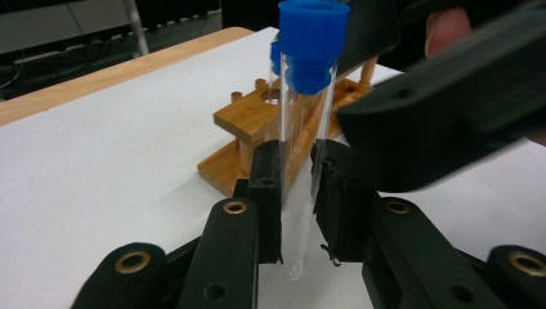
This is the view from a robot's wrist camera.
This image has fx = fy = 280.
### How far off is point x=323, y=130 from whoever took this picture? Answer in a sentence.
Point x=323, y=130 sits about 0.068 m away.

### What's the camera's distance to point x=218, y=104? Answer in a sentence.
I'd estimate 0.350 m.

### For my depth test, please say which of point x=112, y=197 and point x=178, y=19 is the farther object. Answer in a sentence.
Point x=178, y=19 is the farther one.

